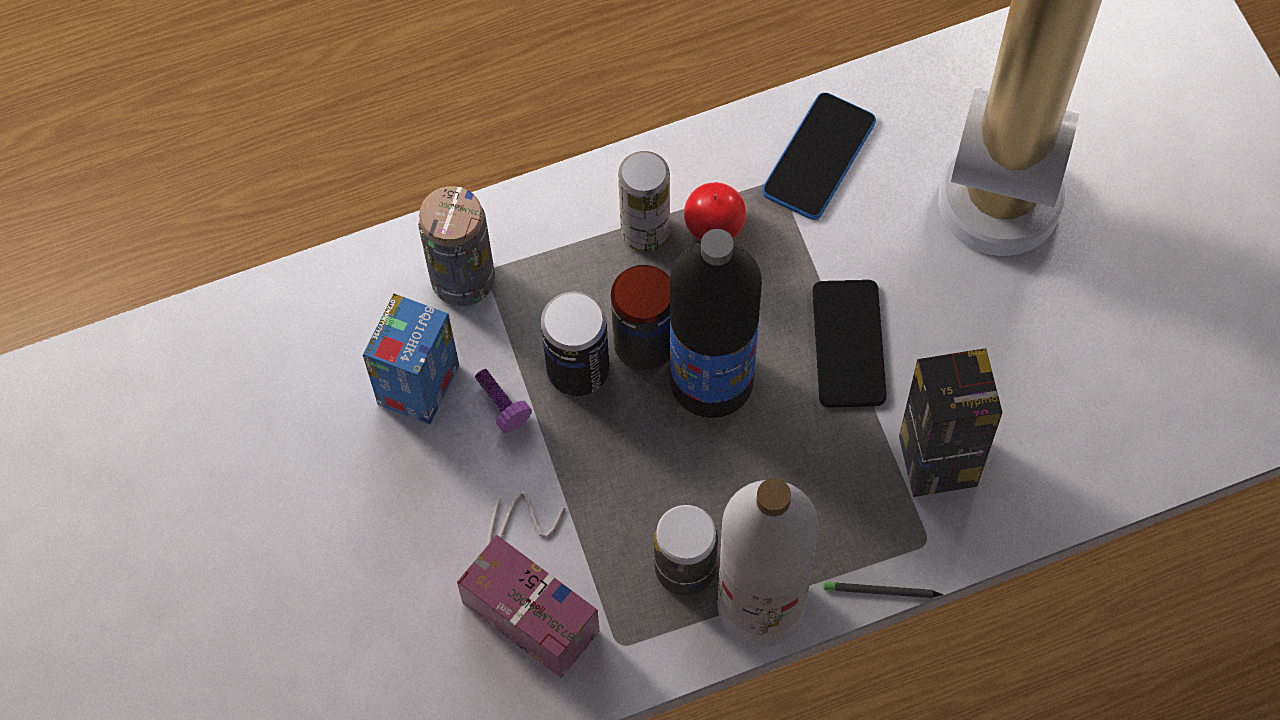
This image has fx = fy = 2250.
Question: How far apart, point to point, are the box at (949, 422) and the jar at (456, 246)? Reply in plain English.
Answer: The jar at (456, 246) lies at a distance from the box at (949, 422) of about 1.7 ft.

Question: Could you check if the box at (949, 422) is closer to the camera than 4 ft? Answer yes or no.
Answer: no

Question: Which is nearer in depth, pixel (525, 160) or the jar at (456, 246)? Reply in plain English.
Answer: Between the jar at (456, 246) and pixel (525, 160), the nearer to the camera turns out to be the jar at (456, 246).

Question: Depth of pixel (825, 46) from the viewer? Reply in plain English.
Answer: The distance from the camera to pixel (825, 46) is 11.2 ft.

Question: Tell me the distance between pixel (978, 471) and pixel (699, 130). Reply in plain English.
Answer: The real-world distance between pixel (978, 471) and pixel (699, 130) is approximately 1.7 ft.

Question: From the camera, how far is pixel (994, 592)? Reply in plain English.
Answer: The z-distance from the camera to pixel (994, 592) is 10.0 ft.

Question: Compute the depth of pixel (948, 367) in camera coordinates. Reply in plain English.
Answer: The distance between the lens and pixel (948, 367) is 7.1 ft.

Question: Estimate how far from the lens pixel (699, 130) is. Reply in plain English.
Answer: In this image, the depth of pixel (699, 130) is roughly 8.2 ft.

